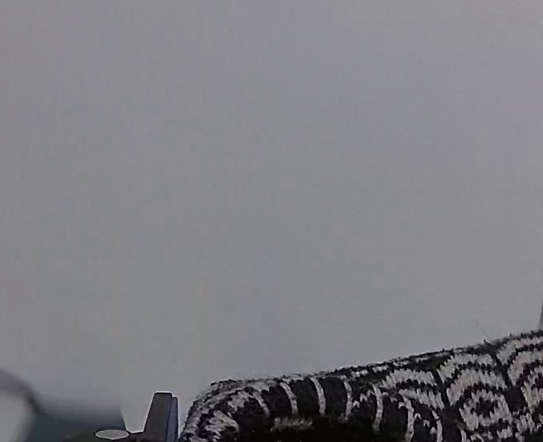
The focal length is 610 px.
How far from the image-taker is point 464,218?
0.526m

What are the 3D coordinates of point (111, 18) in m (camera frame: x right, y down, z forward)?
(-0.124, -0.164, 0.455)

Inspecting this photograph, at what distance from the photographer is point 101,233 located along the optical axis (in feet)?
1.694

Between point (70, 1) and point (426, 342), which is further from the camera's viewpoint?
point (426, 342)

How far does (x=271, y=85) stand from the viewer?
1.568 feet

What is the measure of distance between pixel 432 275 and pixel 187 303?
0.225 m

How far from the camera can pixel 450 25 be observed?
46.7 cm

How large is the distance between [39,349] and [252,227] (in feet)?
0.796

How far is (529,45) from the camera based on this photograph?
1.556 feet

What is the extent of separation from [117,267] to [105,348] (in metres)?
0.087

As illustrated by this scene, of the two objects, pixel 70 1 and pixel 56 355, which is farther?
pixel 56 355

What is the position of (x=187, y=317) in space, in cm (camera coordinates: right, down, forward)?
(-7.6, 8.8, 54.6)

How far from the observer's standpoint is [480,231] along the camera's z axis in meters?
0.531

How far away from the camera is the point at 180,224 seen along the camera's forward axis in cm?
51.6

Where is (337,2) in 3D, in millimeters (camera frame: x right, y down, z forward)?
(55, -173, 459)

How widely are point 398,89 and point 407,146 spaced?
0.161 feet

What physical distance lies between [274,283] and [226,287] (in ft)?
0.140

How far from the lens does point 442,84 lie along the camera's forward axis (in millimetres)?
484

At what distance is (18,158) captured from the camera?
492mm

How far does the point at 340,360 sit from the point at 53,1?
410 mm
